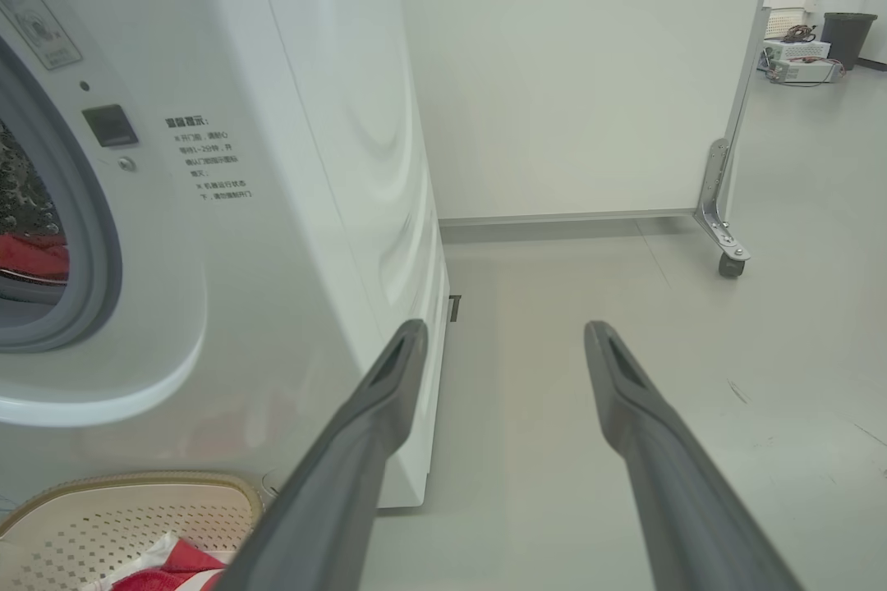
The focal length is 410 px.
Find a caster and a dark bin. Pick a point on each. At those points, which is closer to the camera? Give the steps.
Caster: pixel (731, 264), depth: about 76.7 cm
Dark bin: pixel (852, 29), depth: about 201.0 cm
Comparison: 76.7 < 201.0
Closer: caster
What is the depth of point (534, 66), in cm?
68.4
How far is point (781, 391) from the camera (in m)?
0.572
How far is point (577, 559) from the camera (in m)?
0.421
